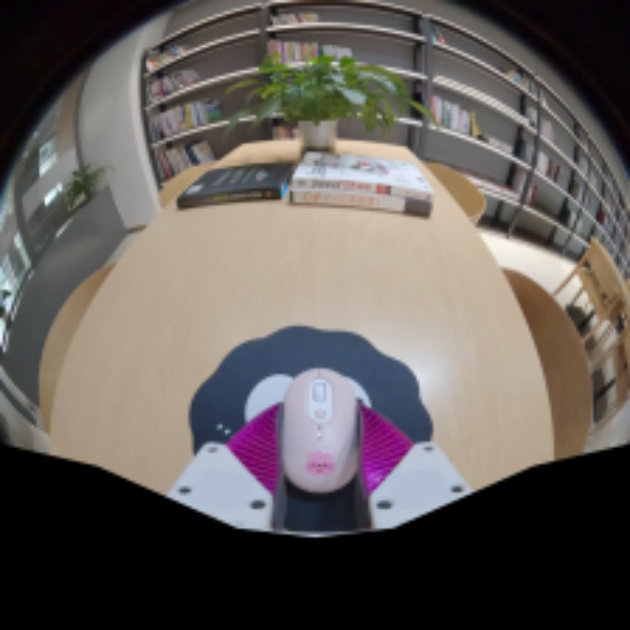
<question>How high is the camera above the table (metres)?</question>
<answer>0.216</answer>
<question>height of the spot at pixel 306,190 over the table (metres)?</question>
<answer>0.030</answer>
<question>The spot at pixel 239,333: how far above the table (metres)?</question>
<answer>0.000</answer>
